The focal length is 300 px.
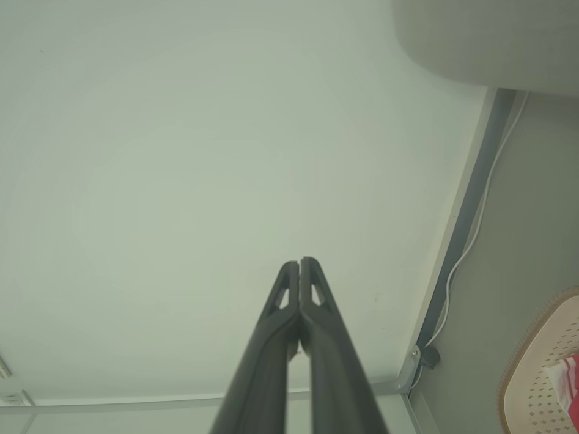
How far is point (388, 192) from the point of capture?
702 mm

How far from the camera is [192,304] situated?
76.4cm

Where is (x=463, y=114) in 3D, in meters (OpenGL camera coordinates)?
(0.374, 0.221, -0.653)

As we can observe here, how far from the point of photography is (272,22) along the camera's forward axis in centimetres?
55.7

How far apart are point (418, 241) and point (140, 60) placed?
71.3 cm

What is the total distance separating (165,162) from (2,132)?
11.58 inches

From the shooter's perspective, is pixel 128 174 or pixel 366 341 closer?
pixel 128 174

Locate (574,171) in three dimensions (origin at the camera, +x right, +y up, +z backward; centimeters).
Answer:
(47.8, 7.8, -48.6)

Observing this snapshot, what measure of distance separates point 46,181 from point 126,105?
230 millimetres

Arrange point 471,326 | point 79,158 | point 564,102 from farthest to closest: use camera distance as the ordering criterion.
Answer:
point 471,326 → point 79,158 → point 564,102

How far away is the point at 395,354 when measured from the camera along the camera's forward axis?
0.908m

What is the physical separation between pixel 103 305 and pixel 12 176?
34.0cm

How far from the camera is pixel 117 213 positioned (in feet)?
2.148

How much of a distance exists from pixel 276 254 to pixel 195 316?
27.5 centimetres

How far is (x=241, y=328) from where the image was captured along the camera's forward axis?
2.644ft

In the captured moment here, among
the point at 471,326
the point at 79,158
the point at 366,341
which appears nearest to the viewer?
the point at 79,158

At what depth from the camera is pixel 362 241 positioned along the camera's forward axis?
744 millimetres

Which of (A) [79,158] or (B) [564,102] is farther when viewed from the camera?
(A) [79,158]

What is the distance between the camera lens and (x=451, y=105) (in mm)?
643

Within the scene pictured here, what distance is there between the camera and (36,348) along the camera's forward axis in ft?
2.535

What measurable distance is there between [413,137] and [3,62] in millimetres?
776

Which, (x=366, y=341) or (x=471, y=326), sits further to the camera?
(x=366, y=341)

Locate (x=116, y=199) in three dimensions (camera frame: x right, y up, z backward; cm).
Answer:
(-36.2, 3.6, -64.3)
